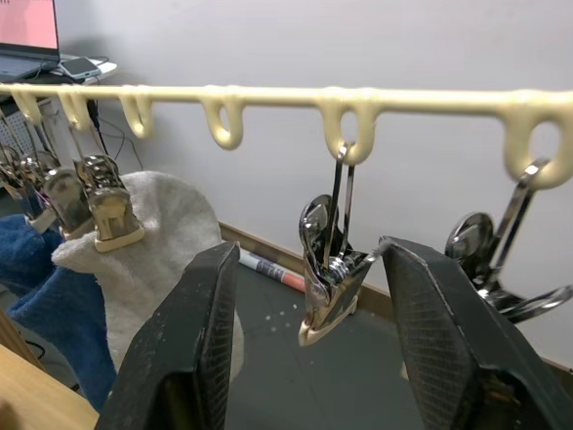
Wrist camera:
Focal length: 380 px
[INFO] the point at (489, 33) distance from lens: 66.9 centimetres
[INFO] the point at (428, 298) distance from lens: 7.6 centimetres
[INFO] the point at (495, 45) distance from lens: 67.2 centimetres
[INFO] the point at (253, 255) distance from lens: 122.3 centimetres
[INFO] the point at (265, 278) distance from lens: 122.4 centimetres
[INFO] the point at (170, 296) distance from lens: 7.6 centimetres
